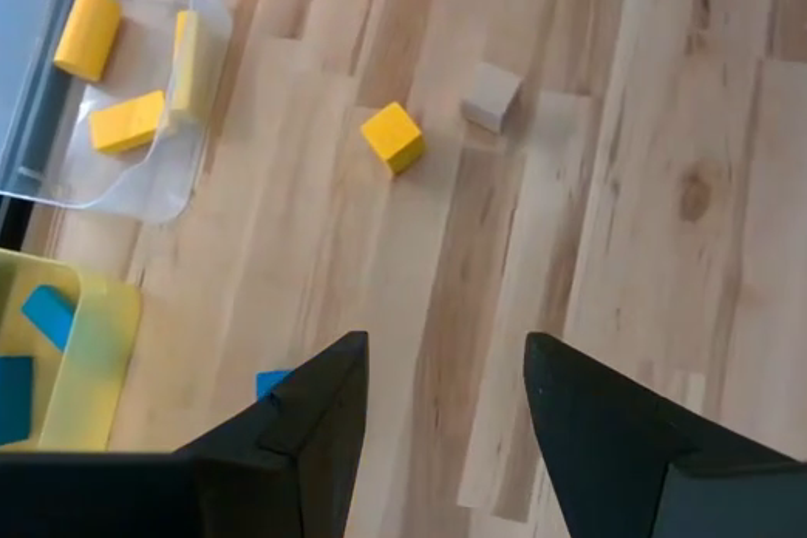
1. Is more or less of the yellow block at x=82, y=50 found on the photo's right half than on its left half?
less
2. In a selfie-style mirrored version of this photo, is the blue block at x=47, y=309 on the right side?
yes
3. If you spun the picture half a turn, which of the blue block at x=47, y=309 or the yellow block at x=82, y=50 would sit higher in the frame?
the blue block
